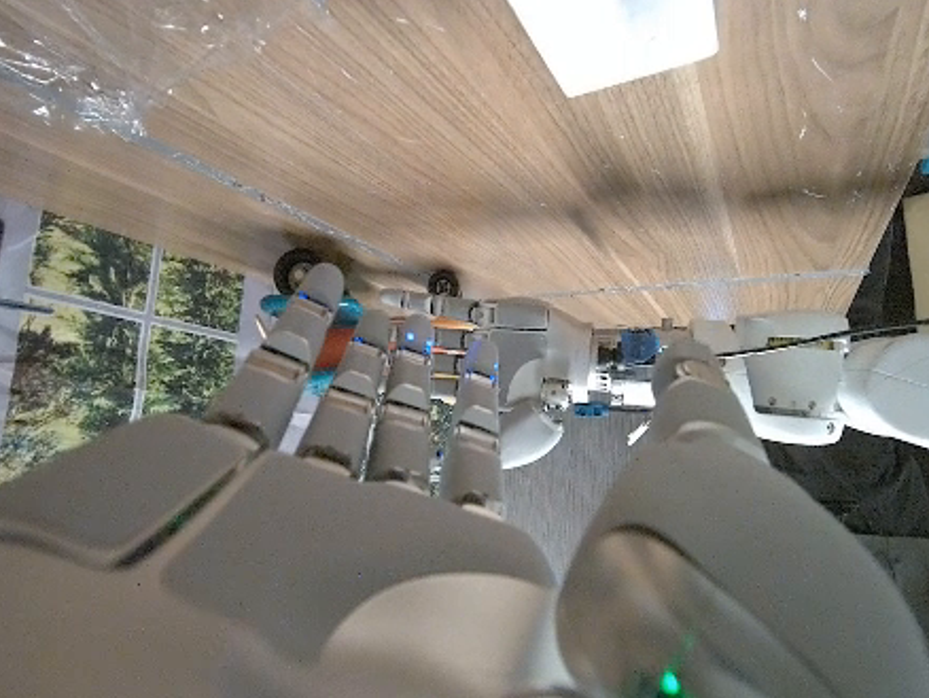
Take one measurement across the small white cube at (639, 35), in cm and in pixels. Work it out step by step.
Real size ≈ 6.0 cm
Edges: (529, 35), (715, 35)
Size in pixels = 715 - 529 = 186 px
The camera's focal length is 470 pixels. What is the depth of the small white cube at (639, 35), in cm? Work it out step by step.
Depth = focal length × real size / size in pixels = 470 × 6.0 / 186 = 15.2 cm
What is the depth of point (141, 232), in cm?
54.3
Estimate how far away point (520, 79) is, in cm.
25.6
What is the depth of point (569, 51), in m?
0.162
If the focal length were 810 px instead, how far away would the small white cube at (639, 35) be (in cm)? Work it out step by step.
Depth = focal length × real size / size in pixels = 810 × 6.0 / 186 = 26.1 cm
